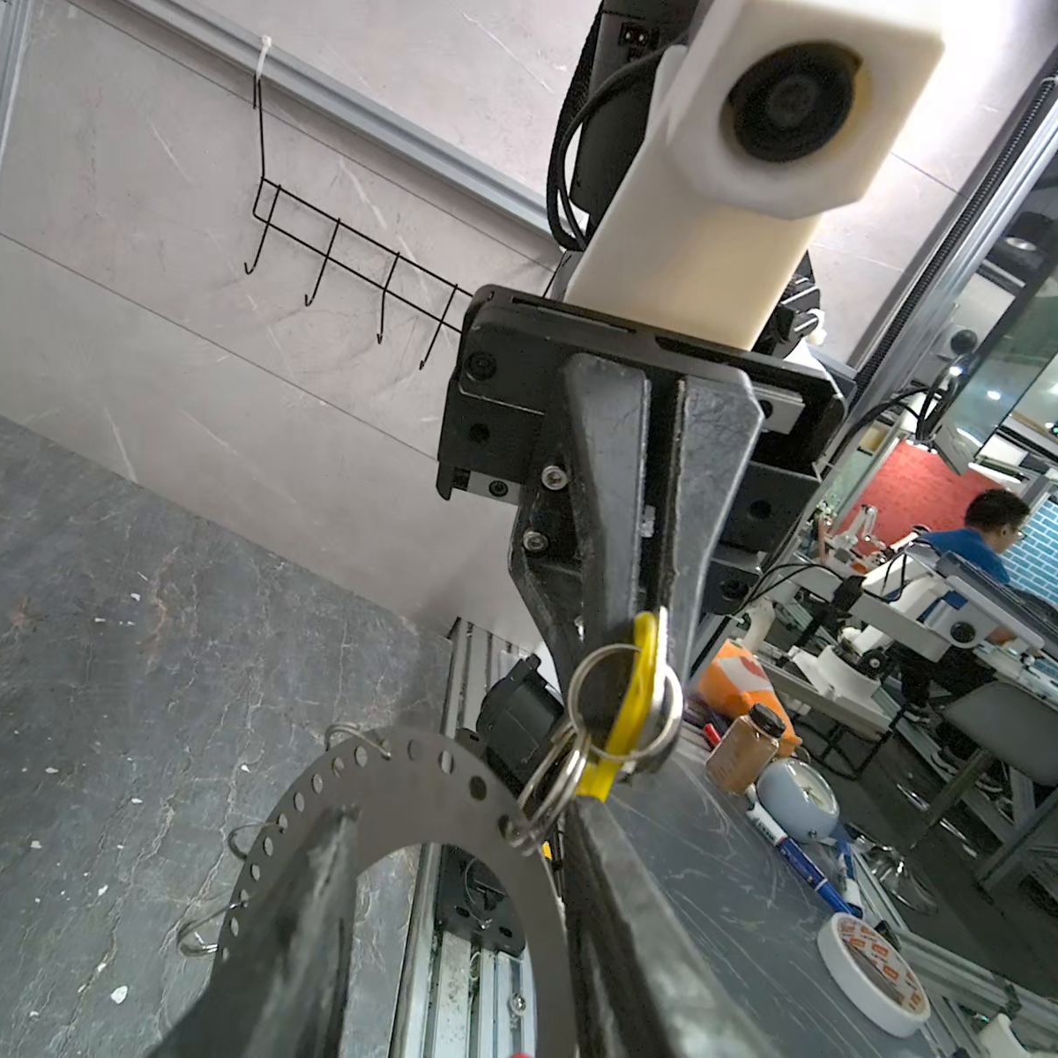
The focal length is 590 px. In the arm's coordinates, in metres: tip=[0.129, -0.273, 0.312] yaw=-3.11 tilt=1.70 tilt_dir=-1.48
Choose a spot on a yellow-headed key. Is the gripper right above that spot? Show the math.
Yellow-headed key: at (630, 704)
Where the gripper would land: below the picture
Error right in the picture ≈ 0.019 m
Error up in the picture ≈ 0.009 m
Picture right, in the arm's axes = (cos(yaw), sin(yaw)) = (cos(-3.11), sin(-3.11)) = (-1.000, -0.032)
Picture up, in the arm's axes = (-sin(yaw), cos(yaw)) = (0.032, -1.000)
Move = error right * picture right + error up * picture up = 0.019 * (-1.000, -0.032) + 0.009 * (0.032, -1.000) = (-0.019, -0.010) m
Target = tip + move = (0.129, -0.273) + (-0.019, -0.010) = (0.110, -0.283) m
Length of the move = sqrt((-0.019)^2 + (-0.010)^2) = 0.021 m
Lined up (within 0.02 m)? 0.021 >= 0.02, so no
